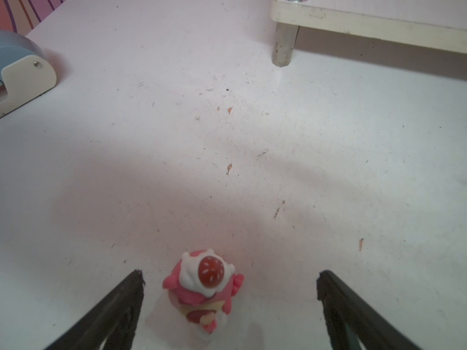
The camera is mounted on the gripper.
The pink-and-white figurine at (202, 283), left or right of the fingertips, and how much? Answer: Left 0.5in.
